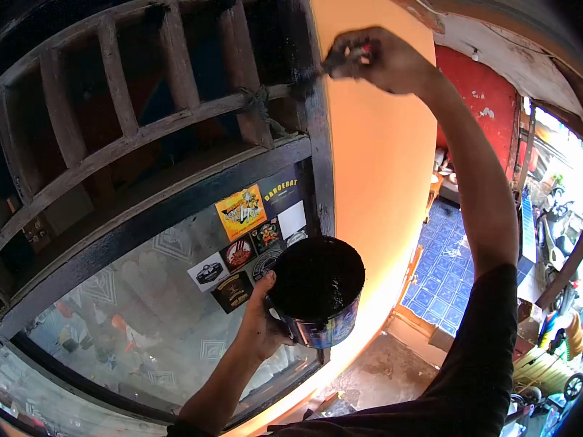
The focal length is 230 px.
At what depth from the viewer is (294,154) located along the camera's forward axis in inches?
13.18

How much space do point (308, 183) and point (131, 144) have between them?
11.36 inches

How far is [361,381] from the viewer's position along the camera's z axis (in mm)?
1367

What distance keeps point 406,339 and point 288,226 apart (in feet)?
5.62

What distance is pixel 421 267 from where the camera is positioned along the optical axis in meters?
2.11

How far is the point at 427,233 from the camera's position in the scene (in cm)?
248.2

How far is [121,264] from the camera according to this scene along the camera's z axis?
0.955 feet

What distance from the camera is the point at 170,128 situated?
20.1cm

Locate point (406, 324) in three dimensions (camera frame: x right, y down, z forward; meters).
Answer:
(0.898, 0.808, 1.424)

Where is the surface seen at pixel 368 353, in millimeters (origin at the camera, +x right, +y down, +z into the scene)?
(634, 1071, 1480)

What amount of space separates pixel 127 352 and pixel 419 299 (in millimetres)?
2832

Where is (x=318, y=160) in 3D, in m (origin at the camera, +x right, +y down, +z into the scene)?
(0.046, -0.097, 0.367)

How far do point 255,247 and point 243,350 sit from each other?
0.576ft

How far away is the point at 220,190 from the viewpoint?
0.29m

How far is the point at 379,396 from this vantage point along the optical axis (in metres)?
1.24

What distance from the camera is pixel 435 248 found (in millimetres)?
2292
